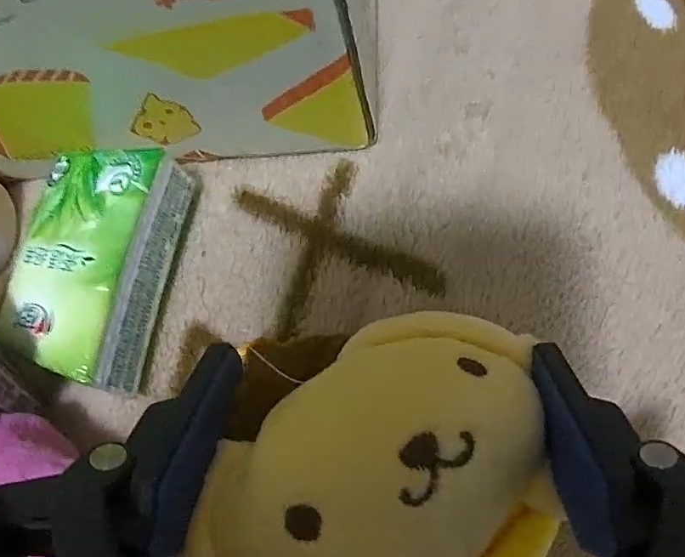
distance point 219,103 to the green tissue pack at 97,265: 5.9 cm
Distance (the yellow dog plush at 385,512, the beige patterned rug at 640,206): 12.3 cm
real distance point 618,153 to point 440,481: 12.4 cm
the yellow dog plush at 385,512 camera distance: 8.2 cm
